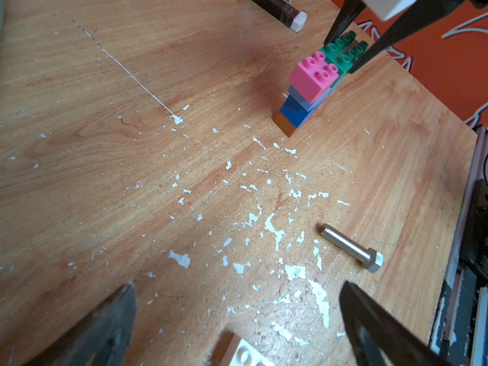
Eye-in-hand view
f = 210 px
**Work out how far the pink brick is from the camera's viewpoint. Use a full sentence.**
From the lens, the pink brick is about 205 mm away.

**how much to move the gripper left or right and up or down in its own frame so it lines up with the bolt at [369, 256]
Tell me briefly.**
Go 141 mm right and 81 mm down.

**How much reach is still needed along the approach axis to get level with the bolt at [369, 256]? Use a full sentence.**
Counting only the direction the gripper points, the bolt at [369, 256] is ahead of the jaw tips by 95 mm.

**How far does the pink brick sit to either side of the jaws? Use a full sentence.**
With respect to the gripper tips, the lateral displacement of the pink brick is 79 mm right.

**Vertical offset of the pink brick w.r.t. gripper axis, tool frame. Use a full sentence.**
Measured in the wrist cam image, the pink brick's vertical distance from the end effector's aim line is 80 mm up.

